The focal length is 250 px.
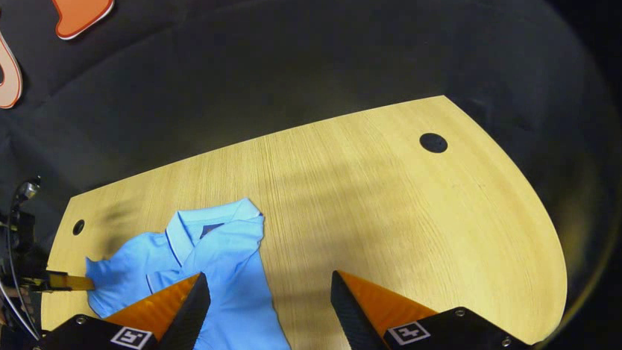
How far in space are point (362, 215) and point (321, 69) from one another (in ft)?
0.890

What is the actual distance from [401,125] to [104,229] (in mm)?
683

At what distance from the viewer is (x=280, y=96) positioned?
40.1 cm

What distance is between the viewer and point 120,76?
0.826ft

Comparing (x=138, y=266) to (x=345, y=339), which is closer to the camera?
(x=345, y=339)

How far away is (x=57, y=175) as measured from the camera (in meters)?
0.345

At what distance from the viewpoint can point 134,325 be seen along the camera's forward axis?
6.1 cm

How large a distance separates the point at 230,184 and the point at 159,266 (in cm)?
20.9

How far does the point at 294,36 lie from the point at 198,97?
0.193 m

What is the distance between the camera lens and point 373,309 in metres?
0.097

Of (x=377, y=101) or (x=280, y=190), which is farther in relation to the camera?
(x=377, y=101)

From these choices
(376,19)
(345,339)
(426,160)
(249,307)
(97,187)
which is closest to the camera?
(345,339)

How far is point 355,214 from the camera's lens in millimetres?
335

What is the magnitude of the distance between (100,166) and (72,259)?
0.904ft

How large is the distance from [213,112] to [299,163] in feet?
0.612

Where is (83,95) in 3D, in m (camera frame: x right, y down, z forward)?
(-0.373, -0.160, 0.242)

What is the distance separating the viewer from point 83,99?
0.247 metres

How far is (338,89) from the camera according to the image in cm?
41.9

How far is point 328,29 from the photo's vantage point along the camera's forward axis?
0.981ft

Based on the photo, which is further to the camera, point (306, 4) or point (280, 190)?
point (280, 190)

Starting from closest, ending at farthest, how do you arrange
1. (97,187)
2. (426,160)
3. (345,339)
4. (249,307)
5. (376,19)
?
(345,339)
(249,307)
(376,19)
(426,160)
(97,187)

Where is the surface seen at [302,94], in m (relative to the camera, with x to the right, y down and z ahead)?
(-0.011, -0.164, 0.410)

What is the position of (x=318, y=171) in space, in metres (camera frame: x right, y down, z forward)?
(0.012, -0.007, 0.404)
